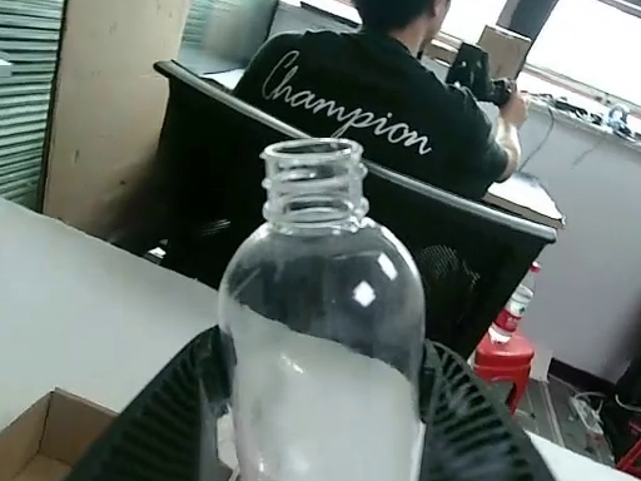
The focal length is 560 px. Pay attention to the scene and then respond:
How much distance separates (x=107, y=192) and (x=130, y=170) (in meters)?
0.064

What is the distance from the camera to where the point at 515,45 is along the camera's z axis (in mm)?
1663

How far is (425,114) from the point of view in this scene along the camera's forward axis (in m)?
0.712

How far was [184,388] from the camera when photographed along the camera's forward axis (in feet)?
0.340

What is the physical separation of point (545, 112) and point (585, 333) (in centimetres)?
80.6

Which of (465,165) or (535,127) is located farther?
(535,127)

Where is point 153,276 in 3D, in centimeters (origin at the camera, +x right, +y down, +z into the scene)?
(-16.1, 3.4, 54.9)

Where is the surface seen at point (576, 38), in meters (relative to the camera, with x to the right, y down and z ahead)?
(0.877, -0.692, 1.934)

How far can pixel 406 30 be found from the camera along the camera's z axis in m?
0.786

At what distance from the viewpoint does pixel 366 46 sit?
2.461 feet

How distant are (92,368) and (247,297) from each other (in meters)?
0.353

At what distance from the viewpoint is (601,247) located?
6.253 feet

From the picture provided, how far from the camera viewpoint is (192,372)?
108 mm

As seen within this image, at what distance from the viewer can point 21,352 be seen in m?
0.410

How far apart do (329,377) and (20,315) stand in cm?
40.9

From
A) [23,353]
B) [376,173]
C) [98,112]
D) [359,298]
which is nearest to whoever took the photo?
[359,298]

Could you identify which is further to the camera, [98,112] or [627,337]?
[627,337]

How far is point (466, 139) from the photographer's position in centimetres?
70.7

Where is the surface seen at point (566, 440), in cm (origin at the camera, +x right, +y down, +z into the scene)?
(73.8, 59.9, 165.6)

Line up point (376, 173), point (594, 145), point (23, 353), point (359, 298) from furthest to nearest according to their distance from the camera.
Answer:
point (594, 145)
point (376, 173)
point (23, 353)
point (359, 298)

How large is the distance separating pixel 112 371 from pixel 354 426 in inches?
14.00

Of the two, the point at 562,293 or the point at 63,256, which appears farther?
the point at 562,293

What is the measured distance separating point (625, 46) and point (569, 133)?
1.224 feet
